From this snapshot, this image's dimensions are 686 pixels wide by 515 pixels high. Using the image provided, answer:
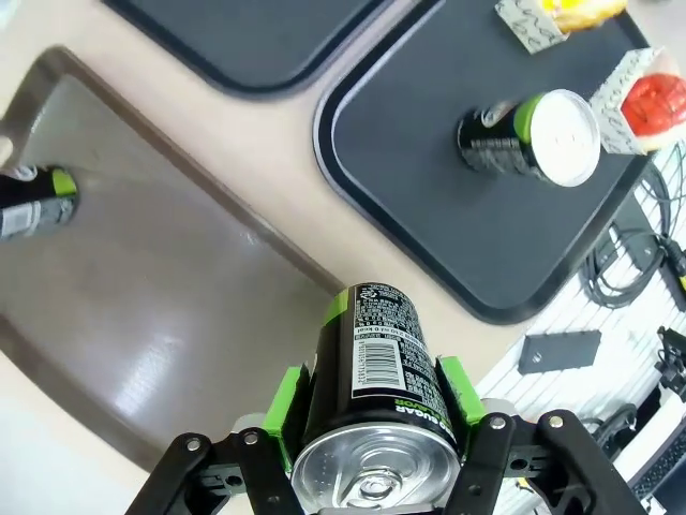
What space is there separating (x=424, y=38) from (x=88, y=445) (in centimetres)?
53.1

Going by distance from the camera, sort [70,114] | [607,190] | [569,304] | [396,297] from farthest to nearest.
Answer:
1. [569,304]
2. [607,190]
3. [70,114]
4. [396,297]

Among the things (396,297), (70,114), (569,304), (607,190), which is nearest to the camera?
(396,297)

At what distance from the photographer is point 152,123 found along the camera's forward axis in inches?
10.24

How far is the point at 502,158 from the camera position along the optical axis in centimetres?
22.5

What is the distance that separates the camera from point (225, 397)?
0.34m

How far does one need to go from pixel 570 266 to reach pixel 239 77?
33.5 centimetres

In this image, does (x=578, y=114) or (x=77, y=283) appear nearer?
(x=578, y=114)

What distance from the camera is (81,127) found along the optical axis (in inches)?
9.80

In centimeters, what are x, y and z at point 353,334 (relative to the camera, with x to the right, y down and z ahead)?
(0.1, 2.0, 13.7)

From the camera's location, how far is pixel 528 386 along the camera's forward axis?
55.8 centimetres

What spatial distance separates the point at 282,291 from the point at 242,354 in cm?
7.0

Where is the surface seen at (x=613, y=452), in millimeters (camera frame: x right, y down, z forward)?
(539, 359, 607)

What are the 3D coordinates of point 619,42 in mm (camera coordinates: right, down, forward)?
(272, -237, 271)

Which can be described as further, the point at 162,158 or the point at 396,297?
the point at 162,158

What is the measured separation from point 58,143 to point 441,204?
331 mm

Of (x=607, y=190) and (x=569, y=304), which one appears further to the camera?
(x=569, y=304)

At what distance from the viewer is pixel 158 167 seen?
269 millimetres

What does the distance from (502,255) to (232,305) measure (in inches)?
9.32

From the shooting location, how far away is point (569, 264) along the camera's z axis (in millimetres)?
332

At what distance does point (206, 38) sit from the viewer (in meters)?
0.24

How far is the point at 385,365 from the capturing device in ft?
0.39

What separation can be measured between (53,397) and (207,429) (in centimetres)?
16.9
